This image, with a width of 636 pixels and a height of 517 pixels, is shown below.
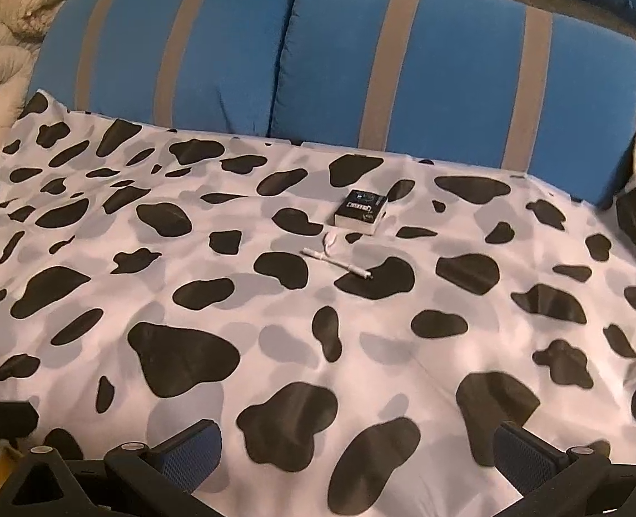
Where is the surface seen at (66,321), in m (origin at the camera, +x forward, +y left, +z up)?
(0.345, 0.242, -0.050)

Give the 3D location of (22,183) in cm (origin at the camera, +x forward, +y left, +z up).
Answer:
(62.2, 54.5, 16.1)

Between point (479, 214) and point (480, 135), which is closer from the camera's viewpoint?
point (479, 214)

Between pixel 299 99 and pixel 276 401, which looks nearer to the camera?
pixel 276 401

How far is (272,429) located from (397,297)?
0.18 m

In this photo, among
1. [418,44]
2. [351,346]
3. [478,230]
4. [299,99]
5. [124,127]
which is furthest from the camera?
[124,127]

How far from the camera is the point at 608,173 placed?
1.709ft

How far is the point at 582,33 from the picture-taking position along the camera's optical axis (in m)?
0.48

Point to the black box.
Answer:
[359,206]

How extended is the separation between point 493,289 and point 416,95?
338 millimetres

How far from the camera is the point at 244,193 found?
570 mm

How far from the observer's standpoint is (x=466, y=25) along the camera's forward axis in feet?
1.76

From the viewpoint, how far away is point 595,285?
16.42 inches

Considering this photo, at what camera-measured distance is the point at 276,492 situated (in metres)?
0.24

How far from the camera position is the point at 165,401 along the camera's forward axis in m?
0.29

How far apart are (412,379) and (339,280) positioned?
0.14 meters

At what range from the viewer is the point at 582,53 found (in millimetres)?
488

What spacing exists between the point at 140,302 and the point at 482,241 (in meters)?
0.39
